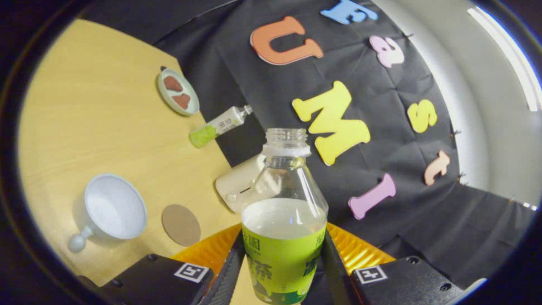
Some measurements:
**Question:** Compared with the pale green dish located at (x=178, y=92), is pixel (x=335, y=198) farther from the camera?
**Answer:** Yes.

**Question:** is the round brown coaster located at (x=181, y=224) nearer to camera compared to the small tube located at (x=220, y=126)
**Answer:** Yes.

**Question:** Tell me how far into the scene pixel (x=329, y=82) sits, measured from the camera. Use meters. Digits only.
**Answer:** 0.697

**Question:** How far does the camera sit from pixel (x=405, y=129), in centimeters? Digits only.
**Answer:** 71.4

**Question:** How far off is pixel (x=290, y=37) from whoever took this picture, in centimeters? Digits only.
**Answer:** 64.7

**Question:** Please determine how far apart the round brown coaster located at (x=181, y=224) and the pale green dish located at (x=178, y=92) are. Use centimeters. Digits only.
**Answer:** 48.7

